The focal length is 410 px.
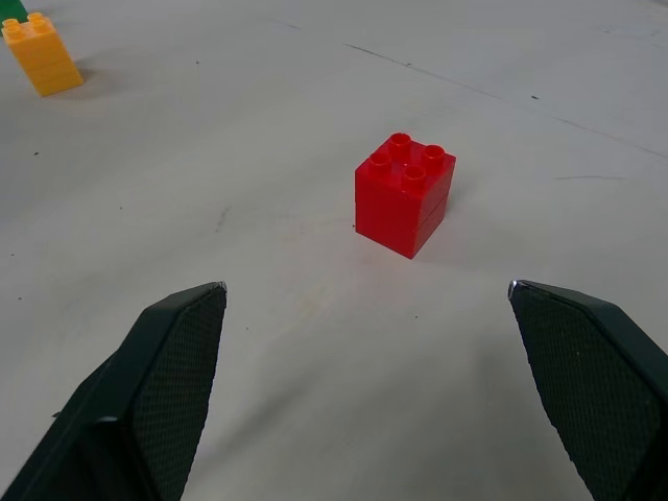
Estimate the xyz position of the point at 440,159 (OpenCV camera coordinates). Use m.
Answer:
(0.041, -0.032, 0.149)

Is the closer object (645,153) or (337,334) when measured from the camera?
(337,334)

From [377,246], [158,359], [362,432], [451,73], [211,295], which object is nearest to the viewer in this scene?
[158,359]

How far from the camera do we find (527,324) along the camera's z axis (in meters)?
0.094

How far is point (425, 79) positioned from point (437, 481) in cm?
22.3

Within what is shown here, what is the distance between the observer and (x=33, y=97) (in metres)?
0.279

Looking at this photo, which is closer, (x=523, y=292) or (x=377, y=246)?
(x=523, y=292)

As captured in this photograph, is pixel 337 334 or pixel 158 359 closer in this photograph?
pixel 158 359

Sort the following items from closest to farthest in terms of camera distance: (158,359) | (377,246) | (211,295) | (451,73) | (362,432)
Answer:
1. (158,359)
2. (211,295)
3. (362,432)
4. (377,246)
5. (451,73)

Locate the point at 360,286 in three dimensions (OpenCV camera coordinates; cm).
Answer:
(1.3, 1.5, 15.8)

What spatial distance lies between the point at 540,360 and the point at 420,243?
0.268ft

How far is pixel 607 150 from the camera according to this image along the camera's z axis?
0.199m

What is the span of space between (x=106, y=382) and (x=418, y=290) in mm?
116

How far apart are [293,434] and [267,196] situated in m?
0.109

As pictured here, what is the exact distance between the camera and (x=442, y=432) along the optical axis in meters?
0.112

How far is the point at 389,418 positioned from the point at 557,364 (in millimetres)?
55

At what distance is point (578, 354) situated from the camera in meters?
0.075

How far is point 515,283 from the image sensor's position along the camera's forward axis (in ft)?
0.330

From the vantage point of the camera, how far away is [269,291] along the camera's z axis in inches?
6.28

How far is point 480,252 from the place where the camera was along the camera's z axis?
0.164 meters

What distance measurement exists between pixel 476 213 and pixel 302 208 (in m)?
0.076

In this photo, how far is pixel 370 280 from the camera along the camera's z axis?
160 millimetres

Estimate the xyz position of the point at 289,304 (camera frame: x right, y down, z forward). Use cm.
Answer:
(-1.4, 2.1, 15.5)
